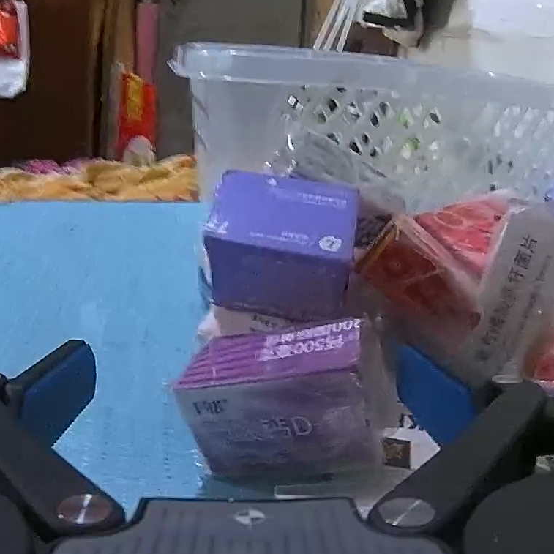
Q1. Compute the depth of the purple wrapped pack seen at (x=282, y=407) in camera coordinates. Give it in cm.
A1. 14.9

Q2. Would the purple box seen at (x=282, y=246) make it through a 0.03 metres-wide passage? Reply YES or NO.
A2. NO

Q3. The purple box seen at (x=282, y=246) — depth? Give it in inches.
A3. 7.3

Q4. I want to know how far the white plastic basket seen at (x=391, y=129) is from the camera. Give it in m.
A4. 0.284

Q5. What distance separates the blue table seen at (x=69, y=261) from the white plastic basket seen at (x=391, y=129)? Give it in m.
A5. 0.207

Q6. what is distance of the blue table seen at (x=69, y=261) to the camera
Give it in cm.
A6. 32.9

